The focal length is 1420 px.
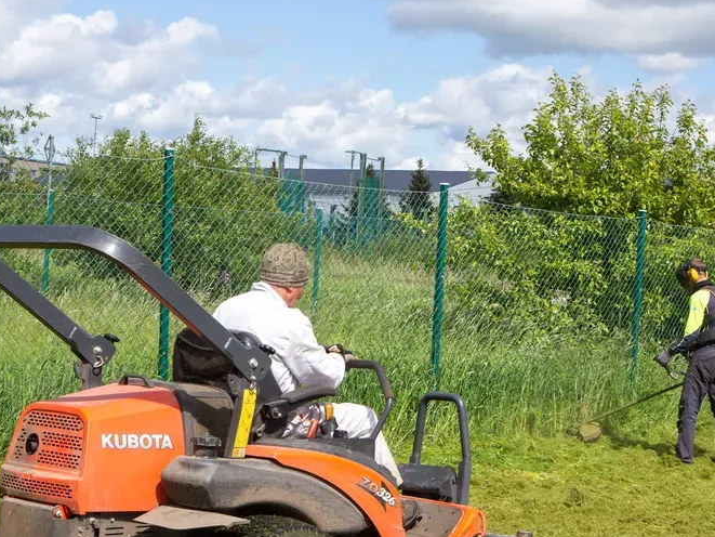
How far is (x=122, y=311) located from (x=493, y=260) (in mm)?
4610

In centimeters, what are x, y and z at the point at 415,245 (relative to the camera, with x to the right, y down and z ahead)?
(49, -19, 1199)

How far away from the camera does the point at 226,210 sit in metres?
10.1

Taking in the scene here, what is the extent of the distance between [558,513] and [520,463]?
6.03 feet

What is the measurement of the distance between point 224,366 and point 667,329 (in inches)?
381

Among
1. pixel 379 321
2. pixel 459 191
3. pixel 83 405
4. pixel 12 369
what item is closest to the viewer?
pixel 83 405

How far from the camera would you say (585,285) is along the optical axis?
13.6 meters

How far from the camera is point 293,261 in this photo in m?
5.82

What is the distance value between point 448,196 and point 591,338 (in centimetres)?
267

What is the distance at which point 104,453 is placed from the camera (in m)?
5.00

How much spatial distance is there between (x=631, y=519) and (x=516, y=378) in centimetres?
319

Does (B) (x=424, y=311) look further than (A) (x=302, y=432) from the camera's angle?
Yes

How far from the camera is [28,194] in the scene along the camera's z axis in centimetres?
935

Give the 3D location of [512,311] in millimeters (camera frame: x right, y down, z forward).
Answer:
(1406, 393, 12951)

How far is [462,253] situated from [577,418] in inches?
70.3

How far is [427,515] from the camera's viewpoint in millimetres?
6128

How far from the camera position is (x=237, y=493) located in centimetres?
506

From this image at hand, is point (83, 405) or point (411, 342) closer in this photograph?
point (83, 405)

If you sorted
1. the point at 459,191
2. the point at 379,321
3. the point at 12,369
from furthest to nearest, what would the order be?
the point at 459,191
the point at 379,321
the point at 12,369

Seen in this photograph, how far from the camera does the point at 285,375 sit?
5575 mm

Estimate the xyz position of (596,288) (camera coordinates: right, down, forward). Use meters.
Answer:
(2.27, 0.20, 13.58)

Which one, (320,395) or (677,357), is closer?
(320,395)

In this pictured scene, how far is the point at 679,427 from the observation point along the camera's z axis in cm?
1156
